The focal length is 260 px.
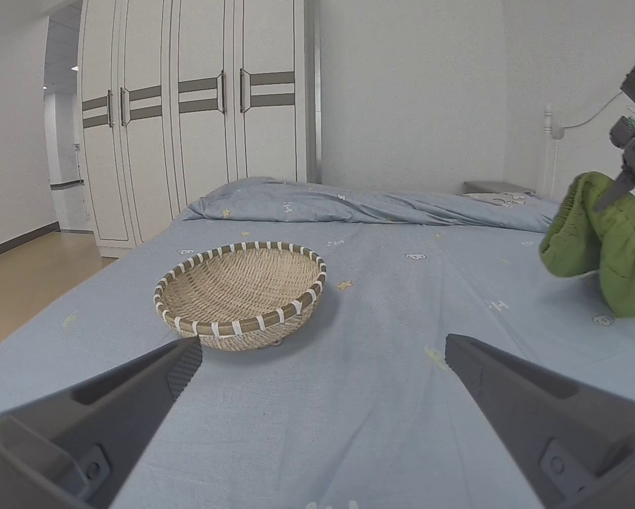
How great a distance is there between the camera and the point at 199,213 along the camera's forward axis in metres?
0.950

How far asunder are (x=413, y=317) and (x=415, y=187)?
1.644 m

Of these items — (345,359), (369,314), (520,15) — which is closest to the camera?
(345,359)

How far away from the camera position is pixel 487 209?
836mm

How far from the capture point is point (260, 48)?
3.613 ft

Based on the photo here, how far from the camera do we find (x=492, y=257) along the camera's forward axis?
623mm

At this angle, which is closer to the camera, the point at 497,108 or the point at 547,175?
the point at 547,175

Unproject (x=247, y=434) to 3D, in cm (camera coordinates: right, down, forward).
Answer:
(-7.1, 18.9, 24.7)

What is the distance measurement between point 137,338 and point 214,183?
1.205 m

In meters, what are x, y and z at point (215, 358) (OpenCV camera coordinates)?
(-0.138, 0.145, 0.342)

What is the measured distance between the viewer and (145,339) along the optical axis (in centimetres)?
36.0

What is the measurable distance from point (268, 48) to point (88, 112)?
1.262 metres

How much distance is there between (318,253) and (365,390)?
0.410 metres

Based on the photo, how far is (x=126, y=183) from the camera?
55.01 inches

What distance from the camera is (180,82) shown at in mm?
1164

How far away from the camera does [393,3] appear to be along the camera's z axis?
4.340 ft

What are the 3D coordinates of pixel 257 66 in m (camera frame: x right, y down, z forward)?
(-0.323, -0.977, 1.143)

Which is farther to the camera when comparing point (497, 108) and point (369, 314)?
point (497, 108)

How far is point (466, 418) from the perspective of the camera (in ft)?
0.819

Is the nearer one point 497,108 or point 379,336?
point 379,336

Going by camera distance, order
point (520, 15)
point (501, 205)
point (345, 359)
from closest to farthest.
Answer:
point (345, 359) → point (501, 205) → point (520, 15)

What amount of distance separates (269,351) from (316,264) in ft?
0.552

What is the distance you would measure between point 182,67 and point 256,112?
0.529 metres
